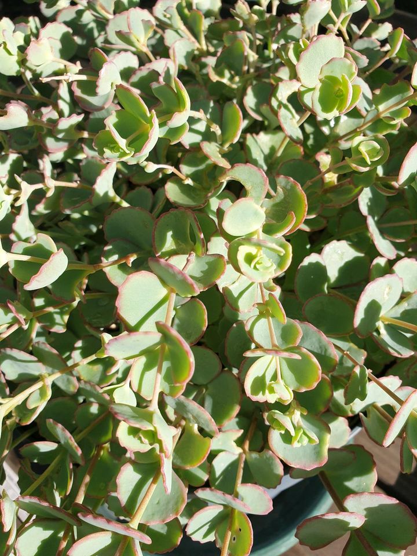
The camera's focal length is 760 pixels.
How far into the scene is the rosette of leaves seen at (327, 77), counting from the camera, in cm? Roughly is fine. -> 27
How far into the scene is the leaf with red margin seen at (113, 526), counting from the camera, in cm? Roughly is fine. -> 24
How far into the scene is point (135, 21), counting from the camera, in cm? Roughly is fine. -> 31
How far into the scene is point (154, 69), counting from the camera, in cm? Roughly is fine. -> 31
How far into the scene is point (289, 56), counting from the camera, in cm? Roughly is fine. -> 29
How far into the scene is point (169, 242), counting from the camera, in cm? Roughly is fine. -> 28
